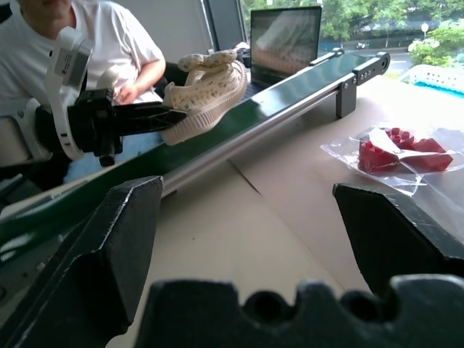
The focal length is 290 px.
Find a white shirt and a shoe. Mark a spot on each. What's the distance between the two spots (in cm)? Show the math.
White shirt: at (125, 46), depth ≈ 91.0 cm
Shoe: at (216, 83), depth ≈ 30.2 cm
Difference across the image ≈ 45.0 cm
Depth difference = 91.0 − 30.2 = 60.8 cm
Distance = √(difference across the image² + depth difference²) = √(45.0² + 60.8²) = 75.6 cm
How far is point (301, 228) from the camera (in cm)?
31.2
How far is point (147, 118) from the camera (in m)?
0.292
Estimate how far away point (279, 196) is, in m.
0.360
